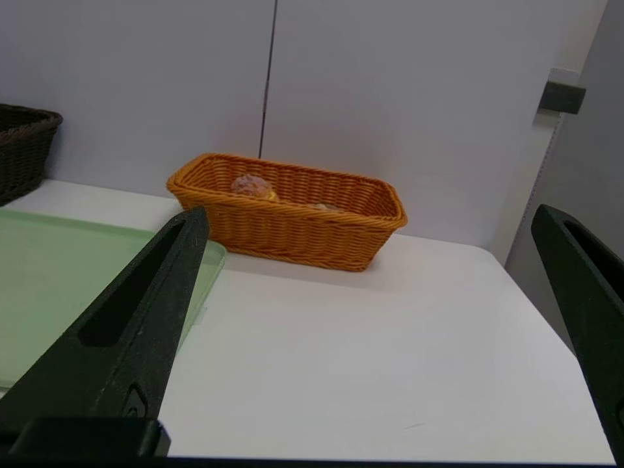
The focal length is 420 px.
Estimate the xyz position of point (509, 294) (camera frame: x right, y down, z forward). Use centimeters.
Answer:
(25.7, 7.8, 53.6)

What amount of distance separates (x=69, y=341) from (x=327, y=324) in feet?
1.173

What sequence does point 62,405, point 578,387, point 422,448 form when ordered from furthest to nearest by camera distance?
point 578,387, point 422,448, point 62,405

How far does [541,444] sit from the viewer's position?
1.035 feet

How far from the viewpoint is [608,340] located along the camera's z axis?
0.258 ft

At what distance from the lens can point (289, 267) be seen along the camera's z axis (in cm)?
51.8

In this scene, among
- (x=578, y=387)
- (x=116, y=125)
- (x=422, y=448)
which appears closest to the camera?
(x=422, y=448)

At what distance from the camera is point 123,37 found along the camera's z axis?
60.1cm

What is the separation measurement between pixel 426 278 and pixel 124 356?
1.665 feet

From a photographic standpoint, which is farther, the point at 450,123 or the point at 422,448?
the point at 450,123

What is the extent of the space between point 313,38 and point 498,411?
0.506 meters

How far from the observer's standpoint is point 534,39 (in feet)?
1.851

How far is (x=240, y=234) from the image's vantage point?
1.719 ft

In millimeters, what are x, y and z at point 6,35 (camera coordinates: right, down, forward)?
(-427, -279, 610)

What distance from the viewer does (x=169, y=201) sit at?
66.9cm

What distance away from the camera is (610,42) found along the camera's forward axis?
90.4 cm

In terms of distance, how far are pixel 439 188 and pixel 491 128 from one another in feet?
0.381

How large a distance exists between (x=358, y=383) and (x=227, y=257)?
23.7 centimetres

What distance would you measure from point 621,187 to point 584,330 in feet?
3.534

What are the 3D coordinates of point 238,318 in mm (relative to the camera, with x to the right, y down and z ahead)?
(-70, 81, 407)

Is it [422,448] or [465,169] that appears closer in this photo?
[422,448]

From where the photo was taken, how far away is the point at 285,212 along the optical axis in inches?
19.09

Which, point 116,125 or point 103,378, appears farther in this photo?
point 116,125
